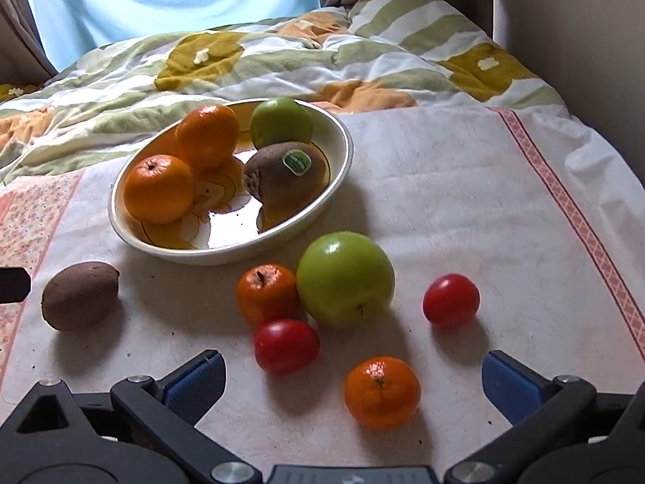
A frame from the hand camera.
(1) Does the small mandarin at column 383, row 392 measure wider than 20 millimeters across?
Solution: Yes
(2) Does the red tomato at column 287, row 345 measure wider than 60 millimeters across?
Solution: No
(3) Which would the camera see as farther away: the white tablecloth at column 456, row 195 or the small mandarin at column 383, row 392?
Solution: The white tablecloth
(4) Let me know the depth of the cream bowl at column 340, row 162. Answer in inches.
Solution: Roughly 11.8 inches
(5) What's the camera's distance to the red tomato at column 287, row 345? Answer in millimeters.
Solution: Roughly 209 millimeters
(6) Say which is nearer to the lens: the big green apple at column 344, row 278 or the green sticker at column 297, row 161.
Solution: The big green apple
